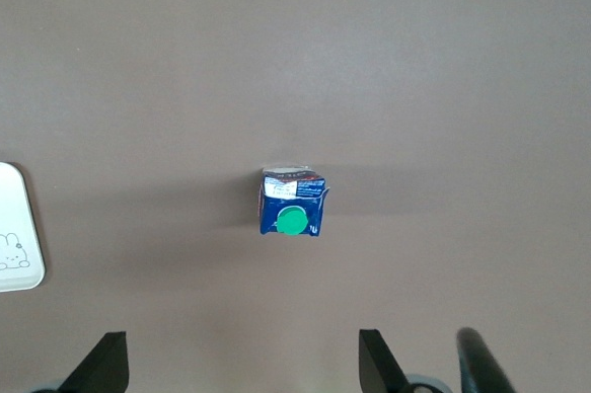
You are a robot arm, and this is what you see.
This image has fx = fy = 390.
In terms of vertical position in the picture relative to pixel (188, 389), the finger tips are further up.
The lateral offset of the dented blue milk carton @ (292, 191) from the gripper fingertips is 4 centimetres to the right.
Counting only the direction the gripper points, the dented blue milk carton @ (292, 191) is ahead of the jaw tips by 26 centimetres.
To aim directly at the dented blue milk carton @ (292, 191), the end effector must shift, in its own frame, up.
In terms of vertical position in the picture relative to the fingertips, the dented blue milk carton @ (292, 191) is further up.
